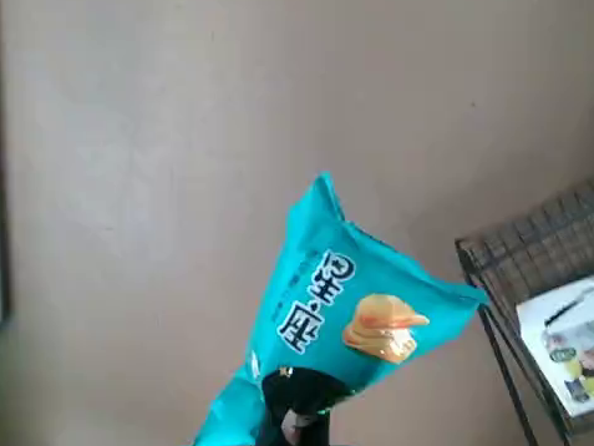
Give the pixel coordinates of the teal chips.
(344, 314)
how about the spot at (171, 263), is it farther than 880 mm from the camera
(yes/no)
No.
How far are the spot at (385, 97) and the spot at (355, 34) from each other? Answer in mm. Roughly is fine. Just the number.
52
